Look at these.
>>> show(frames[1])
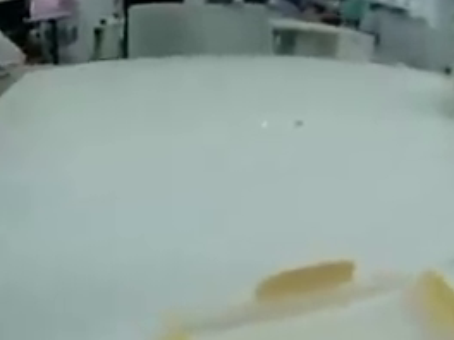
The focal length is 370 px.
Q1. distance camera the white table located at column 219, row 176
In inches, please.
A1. About 13.9 inches

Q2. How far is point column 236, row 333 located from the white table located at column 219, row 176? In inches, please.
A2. About 7.4 inches

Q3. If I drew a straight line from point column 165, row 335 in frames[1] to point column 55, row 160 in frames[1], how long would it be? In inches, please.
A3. About 10.7 inches

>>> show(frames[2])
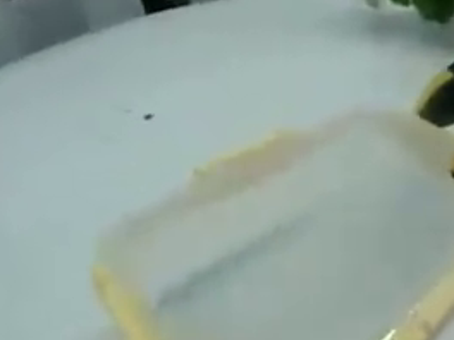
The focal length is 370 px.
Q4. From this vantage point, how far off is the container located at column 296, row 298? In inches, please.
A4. About 7.1 inches

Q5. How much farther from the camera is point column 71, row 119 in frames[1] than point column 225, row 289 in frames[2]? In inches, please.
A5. 12.5 inches

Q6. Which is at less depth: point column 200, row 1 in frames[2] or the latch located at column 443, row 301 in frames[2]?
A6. The latch located at column 443, row 301 in frames[2]

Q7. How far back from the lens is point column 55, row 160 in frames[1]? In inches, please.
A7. About 15.0 inches

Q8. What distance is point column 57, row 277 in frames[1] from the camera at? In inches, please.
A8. About 8.7 inches

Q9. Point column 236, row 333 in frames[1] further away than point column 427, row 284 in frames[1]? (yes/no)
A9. No

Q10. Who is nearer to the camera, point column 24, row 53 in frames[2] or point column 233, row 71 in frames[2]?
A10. Point column 233, row 71 in frames[2]

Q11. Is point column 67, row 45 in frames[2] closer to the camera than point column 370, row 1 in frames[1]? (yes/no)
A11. Yes

